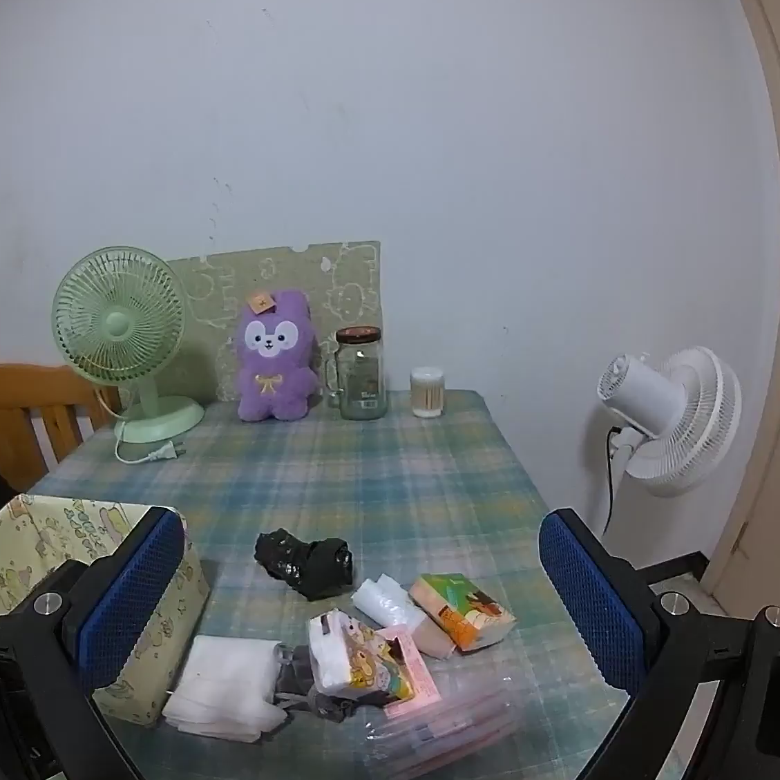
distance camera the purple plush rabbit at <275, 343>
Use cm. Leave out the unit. 68.3
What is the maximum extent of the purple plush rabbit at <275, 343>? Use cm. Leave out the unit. 22.0
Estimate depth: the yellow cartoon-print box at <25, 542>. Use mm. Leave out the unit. 298
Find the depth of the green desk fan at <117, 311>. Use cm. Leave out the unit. 53.1
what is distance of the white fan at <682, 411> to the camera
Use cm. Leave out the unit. 58.4
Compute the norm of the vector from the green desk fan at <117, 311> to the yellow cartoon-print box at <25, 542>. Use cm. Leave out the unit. 35.0
